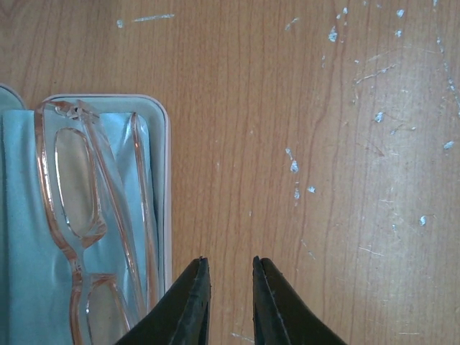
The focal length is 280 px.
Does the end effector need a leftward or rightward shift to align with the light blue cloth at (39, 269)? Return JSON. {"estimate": "left"}
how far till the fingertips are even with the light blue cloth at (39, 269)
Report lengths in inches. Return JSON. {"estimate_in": 1.2}
